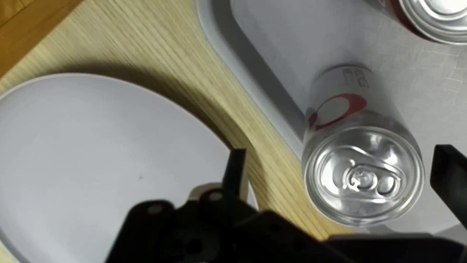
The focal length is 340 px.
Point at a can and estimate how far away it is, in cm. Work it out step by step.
Position in the image: (363, 169)
Endpoints: (301, 159), (409, 132)
Span in pixels = √((409 - 301)² + (159 - 132)²) = 111 px
Actual span ≈ 5.0 cm
Distance from the camera = focal length · actual span / span in pixels = 340 · 5.0 / 111 = 15.3 cm
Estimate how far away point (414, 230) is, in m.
0.293
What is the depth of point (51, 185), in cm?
31.6
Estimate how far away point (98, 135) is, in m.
0.289
